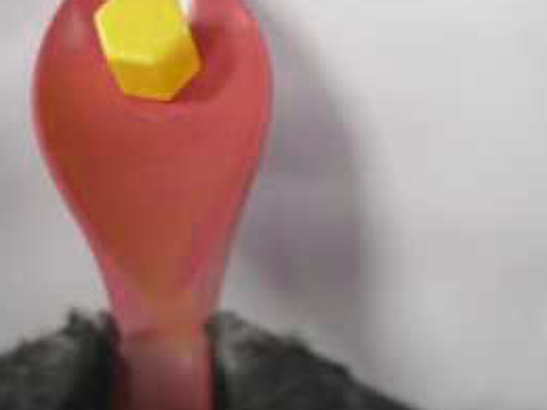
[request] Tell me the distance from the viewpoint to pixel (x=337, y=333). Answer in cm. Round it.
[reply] 22 cm
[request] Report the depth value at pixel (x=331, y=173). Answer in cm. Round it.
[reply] 23 cm
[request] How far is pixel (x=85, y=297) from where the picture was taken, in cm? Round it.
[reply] 23 cm
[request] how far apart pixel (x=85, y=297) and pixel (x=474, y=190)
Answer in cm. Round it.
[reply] 7 cm
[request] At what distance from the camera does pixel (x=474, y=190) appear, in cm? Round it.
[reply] 21 cm
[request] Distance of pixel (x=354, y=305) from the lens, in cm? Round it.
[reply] 22 cm
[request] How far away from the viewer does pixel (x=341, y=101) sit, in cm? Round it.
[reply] 22 cm
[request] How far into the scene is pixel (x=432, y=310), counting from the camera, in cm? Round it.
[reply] 21 cm
